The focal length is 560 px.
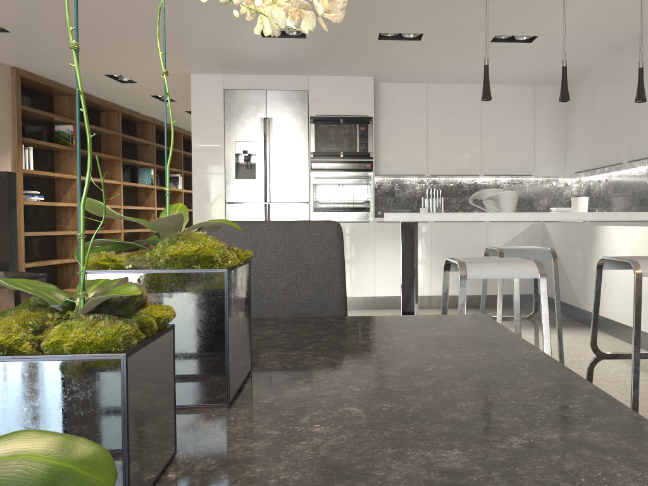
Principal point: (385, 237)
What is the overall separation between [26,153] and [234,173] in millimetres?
2076

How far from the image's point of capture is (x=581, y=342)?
4.37 metres

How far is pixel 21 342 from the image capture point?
0.37 meters

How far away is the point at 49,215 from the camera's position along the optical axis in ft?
20.9

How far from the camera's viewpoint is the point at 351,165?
5.94m

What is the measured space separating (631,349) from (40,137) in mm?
6372

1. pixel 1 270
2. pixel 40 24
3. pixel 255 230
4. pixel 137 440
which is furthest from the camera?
pixel 40 24

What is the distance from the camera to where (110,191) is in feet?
24.3

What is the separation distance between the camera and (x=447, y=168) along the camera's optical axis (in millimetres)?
6261

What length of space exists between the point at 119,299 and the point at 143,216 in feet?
28.2

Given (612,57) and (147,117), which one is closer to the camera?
(612,57)

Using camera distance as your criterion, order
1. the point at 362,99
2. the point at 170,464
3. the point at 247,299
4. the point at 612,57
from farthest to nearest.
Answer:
the point at 362,99
the point at 612,57
the point at 247,299
the point at 170,464

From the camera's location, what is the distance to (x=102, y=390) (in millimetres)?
370

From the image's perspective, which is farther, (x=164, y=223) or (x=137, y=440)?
(x=164, y=223)

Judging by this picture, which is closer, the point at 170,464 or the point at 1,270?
the point at 170,464

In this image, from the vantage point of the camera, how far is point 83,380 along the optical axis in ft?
1.21

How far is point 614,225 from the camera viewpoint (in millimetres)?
4475

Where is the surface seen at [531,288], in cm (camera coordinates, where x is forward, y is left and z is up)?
(611, -161, -56)

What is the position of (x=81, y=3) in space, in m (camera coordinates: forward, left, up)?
(3.91, 2.13, 1.64)

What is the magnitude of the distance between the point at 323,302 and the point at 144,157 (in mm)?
7796

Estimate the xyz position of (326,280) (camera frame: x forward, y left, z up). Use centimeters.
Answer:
(143, 15, -11)

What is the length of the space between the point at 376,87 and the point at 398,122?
463 mm

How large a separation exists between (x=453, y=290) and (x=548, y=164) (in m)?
1.83
